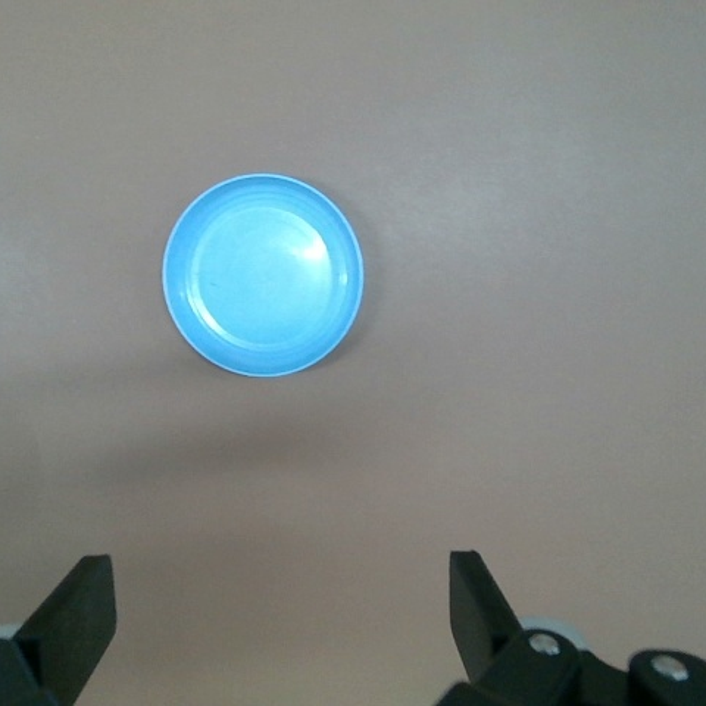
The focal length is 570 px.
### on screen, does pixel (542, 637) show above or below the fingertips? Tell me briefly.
In the image, pixel (542, 637) is below the fingertips.

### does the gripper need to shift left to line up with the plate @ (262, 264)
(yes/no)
Yes.

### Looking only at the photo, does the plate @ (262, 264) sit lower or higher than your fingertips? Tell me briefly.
In the photo, the plate @ (262, 264) appears higher than the fingertips.

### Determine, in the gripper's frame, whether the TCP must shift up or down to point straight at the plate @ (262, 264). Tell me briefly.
Move up.

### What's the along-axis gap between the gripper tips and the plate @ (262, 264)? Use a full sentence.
Along where the gripper points, the separation between its tips and the plate @ (262, 264) is 42.3 cm.

